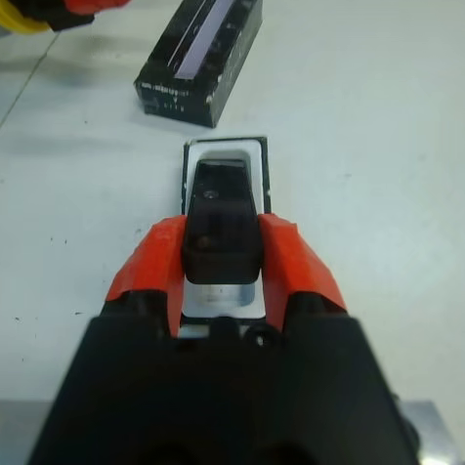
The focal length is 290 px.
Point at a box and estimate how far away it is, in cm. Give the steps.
Position in the image: (186, 79)
Edge pixels: (162, 36), (239, 70)
Apparent size = √((239 - 162)² + (70 - 36)²) = 84 px
True size ≈ 5.5 cm
Depth = focal length × true size / apparent size = 290 × 5.5 / 84 = 19.0 cm
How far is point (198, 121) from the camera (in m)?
0.193
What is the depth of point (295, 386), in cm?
5.0
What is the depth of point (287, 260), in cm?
8.5
